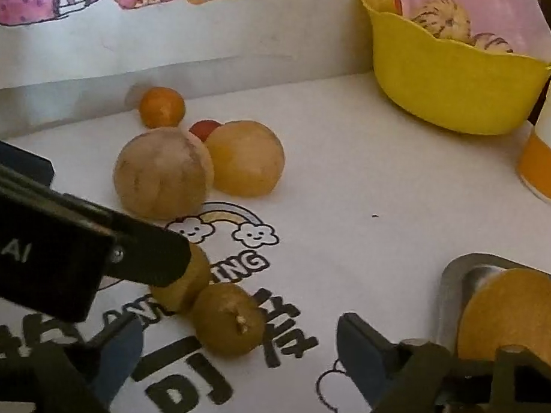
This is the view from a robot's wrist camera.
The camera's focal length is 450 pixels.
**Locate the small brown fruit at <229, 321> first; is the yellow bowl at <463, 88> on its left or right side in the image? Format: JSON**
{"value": "right"}

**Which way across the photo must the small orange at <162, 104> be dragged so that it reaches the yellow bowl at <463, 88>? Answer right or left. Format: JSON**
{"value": "right"}

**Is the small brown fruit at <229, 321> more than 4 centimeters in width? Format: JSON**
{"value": false}

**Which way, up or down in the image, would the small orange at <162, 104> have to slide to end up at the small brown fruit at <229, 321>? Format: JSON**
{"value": "down"}

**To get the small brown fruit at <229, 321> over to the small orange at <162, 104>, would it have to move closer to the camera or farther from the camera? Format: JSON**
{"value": "farther"}

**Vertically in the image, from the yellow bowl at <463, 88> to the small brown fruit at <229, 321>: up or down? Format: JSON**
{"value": "down"}

